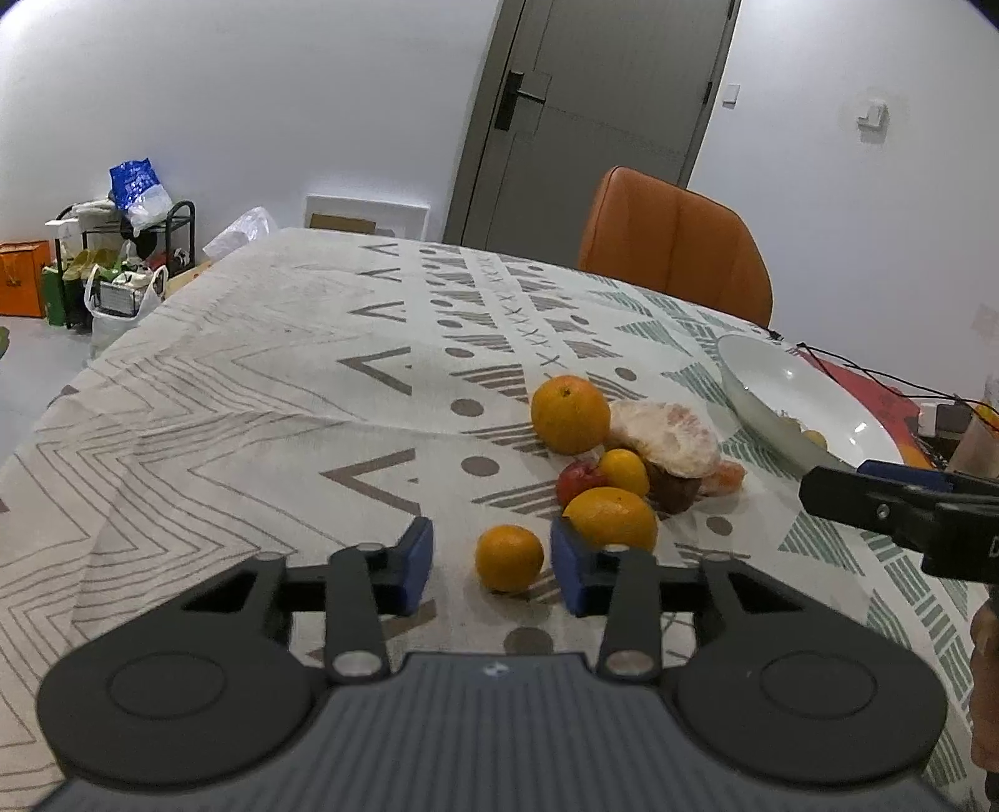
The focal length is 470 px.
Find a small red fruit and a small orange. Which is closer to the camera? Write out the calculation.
Small red fruit: pixel (580, 475), depth ~ 20.6 cm
Small orange: pixel (570, 413), depth ~ 23.0 cm
Depths: 20.6 < 23.0
Closer: small red fruit
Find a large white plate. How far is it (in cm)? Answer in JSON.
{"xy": [768, 381], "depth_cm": 38.9}
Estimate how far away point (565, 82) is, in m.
1.339
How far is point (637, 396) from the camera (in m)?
0.318
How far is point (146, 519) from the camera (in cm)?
14.1
